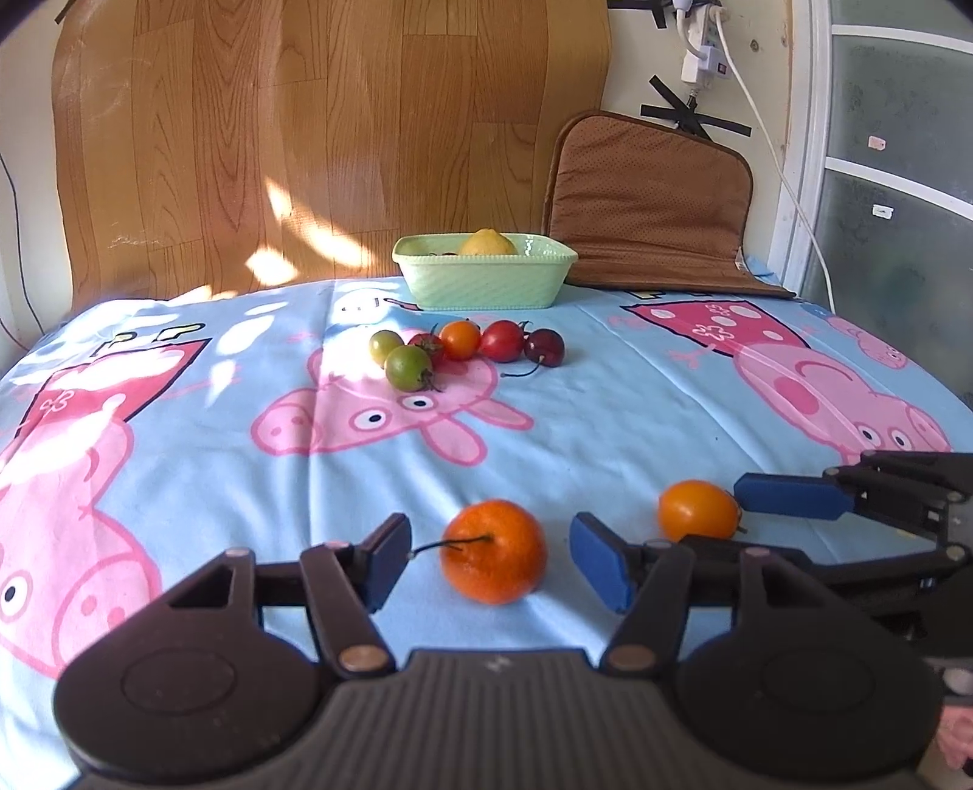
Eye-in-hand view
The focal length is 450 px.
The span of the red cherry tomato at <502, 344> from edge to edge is 2.9 cm.
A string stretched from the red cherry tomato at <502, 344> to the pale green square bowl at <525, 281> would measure 11.8 cm.
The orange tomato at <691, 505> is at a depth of 17.1 cm.
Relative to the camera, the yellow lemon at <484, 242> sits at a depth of 44.5 cm.
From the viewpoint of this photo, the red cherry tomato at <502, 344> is 30.1 cm away.
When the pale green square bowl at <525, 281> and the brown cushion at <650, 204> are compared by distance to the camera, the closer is the pale green square bowl.
